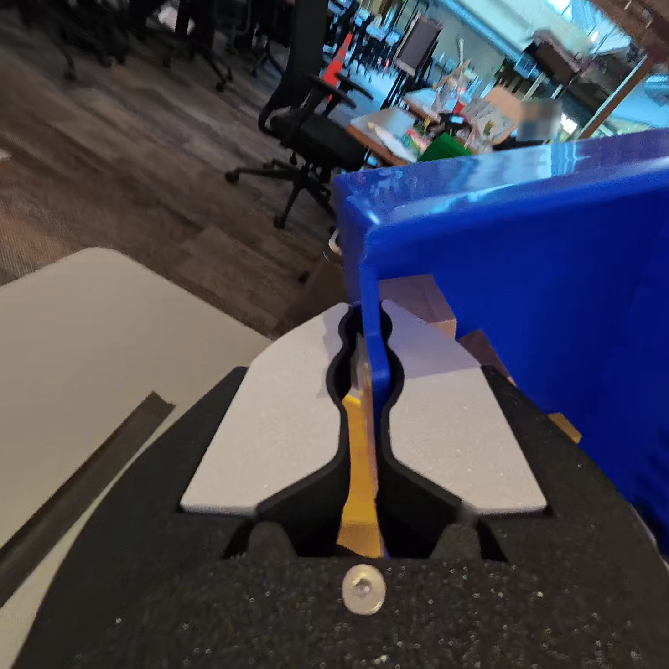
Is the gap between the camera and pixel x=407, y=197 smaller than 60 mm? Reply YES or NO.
NO

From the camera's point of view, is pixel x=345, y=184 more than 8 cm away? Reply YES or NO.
YES

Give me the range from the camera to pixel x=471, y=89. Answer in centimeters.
The depth is 353.6 cm.

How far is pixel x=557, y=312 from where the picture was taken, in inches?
Roughly 8.2 in.

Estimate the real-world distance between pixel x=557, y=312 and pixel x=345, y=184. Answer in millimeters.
Around 161 mm, point to point.

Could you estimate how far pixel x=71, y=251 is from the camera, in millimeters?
Roughly 1315 mm.

